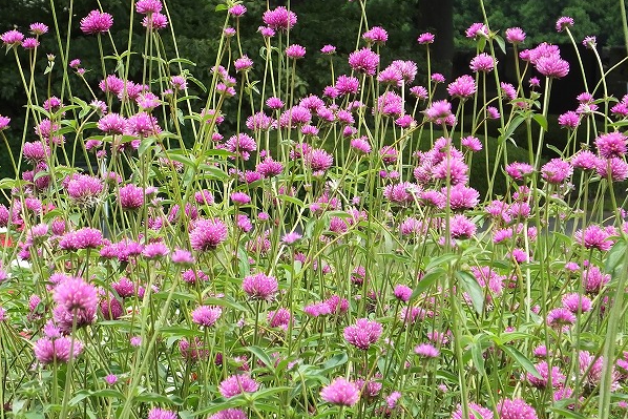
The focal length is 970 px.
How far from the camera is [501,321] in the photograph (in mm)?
2121

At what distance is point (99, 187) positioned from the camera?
2577 mm

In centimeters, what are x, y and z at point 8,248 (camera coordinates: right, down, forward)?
(-95, 12, 304)

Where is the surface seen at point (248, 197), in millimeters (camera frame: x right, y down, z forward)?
(-189, -33, 2797)

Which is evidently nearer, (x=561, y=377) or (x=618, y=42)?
(x=561, y=377)

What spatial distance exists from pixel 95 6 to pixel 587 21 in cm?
3350

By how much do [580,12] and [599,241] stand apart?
42.8 metres

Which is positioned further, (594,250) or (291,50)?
(291,50)

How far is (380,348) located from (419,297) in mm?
300

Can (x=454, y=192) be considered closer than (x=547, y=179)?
Yes

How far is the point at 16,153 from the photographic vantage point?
9.75m

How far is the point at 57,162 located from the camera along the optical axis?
3562 mm

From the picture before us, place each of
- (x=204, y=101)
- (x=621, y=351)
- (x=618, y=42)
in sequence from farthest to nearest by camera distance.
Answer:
(x=618, y=42) → (x=204, y=101) → (x=621, y=351)

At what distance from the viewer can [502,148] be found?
2996 mm

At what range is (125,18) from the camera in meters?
13.4

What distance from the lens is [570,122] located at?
3.33 m

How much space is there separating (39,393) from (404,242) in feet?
4.88

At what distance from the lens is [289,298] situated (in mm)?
2425

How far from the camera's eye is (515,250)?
8.38 feet

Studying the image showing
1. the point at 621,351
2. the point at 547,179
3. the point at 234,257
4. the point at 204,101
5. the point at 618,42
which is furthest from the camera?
the point at 618,42

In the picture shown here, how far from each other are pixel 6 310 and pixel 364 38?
4.97 ft

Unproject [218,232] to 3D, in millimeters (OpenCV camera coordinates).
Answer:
(-203, 49, 2074)

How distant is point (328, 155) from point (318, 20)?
511 inches
